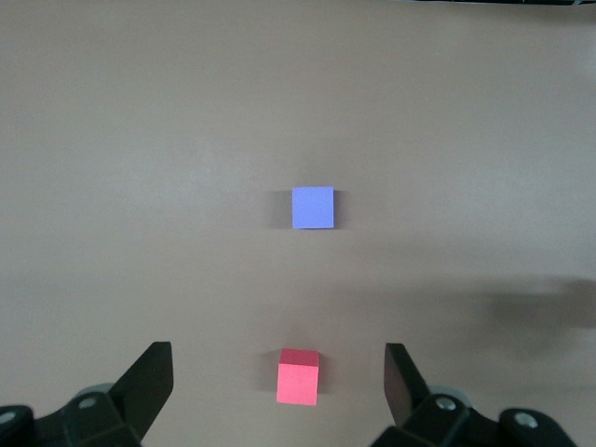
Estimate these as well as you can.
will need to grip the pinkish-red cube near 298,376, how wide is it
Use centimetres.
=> That'd be about 6.2 centimetres.
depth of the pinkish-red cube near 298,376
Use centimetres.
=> That's 54.4 centimetres.
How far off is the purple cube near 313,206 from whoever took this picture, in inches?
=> I'd estimate 21.0 inches.
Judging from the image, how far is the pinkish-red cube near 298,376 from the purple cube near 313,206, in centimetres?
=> Estimated: 25.8 centimetres.
